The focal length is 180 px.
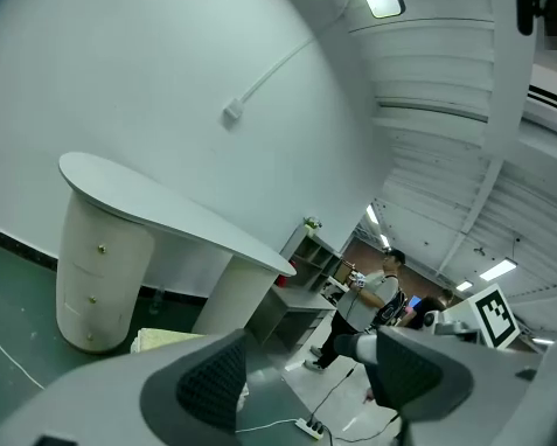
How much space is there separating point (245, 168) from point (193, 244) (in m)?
0.602

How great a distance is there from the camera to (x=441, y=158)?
1.511 meters

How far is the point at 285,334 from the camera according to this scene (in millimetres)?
1805

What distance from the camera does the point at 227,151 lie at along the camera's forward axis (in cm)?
105.3

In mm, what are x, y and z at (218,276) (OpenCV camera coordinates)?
(-471, 404, 1329)

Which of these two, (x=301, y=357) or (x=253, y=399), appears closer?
(x=253, y=399)

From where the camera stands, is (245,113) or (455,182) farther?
(455,182)

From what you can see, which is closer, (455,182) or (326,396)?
(326,396)

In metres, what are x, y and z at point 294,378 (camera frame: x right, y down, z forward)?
(0.102, 1.506, 1.332)

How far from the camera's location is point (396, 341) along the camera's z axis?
0.054 m

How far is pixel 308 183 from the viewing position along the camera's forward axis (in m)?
1.480

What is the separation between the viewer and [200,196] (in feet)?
3.508

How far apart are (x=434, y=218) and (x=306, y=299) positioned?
8.982ft

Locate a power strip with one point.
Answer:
[312,427]

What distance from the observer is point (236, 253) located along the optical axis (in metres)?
0.725

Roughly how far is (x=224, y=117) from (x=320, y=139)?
771mm

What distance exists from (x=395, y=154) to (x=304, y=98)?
1757 millimetres

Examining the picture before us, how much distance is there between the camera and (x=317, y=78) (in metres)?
1.130
